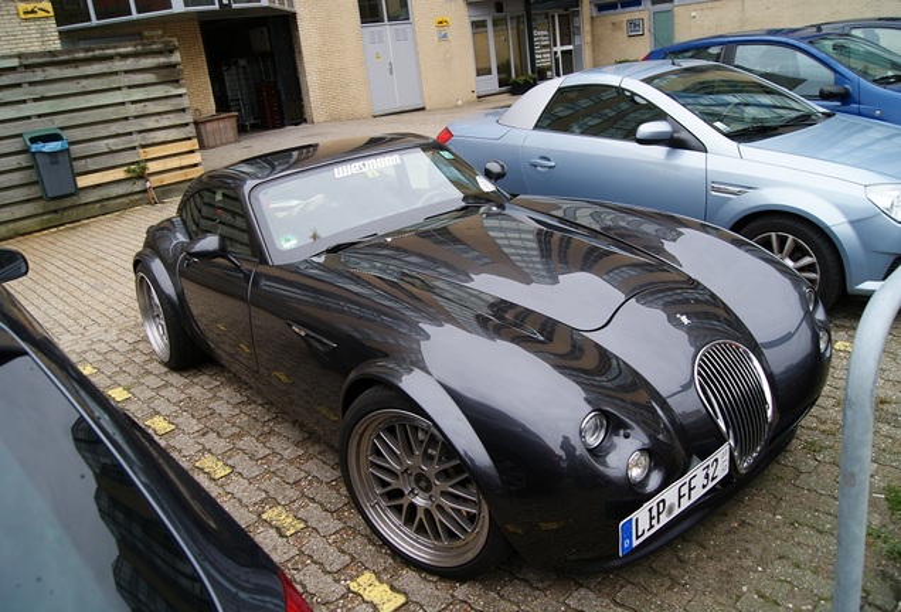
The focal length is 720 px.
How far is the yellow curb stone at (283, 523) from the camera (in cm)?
315.8
